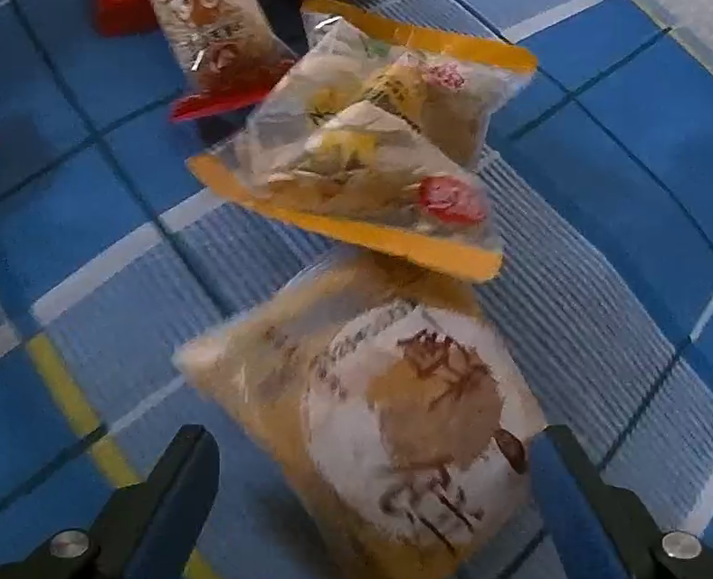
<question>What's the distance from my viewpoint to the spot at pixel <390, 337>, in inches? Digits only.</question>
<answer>5.1</answer>
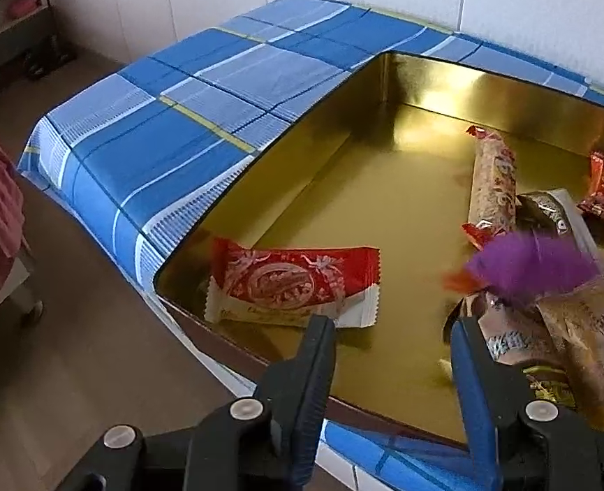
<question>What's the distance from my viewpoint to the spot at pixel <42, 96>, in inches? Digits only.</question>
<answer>59.3</answer>
